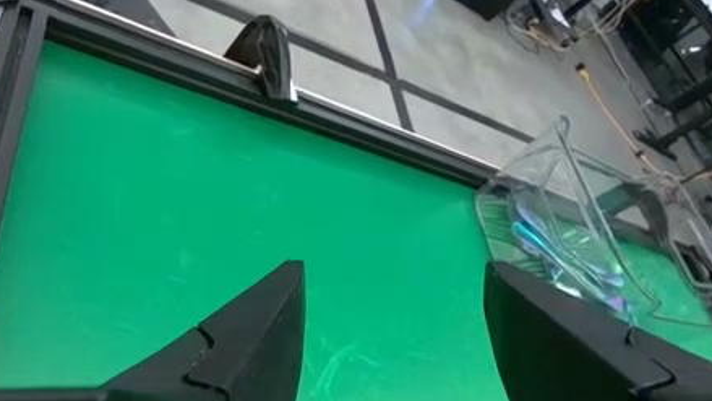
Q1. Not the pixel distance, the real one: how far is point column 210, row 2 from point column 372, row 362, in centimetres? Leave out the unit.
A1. 170.3

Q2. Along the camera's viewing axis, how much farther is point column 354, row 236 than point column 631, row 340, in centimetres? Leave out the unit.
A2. 29.2

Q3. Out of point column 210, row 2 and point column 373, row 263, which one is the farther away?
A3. point column 210, row 2

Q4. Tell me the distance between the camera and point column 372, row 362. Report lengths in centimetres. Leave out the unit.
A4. 31.4

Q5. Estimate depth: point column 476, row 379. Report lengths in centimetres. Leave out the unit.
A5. 36.4

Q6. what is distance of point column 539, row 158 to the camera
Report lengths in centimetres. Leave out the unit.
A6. 45.7

